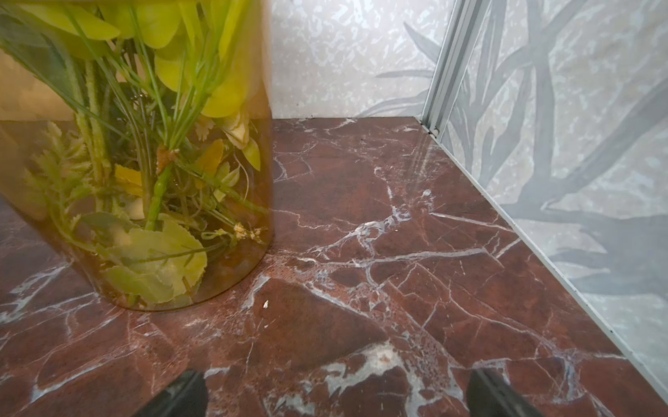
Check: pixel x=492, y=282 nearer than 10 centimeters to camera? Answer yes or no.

no

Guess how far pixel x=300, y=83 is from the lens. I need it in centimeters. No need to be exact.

43 centimeters

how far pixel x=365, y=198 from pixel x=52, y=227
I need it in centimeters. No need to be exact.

24 centimeters

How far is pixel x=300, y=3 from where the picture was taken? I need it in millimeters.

375 millimeters

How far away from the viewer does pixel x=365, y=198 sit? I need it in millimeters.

296 millimeters

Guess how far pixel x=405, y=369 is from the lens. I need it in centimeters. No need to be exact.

18 centimeters

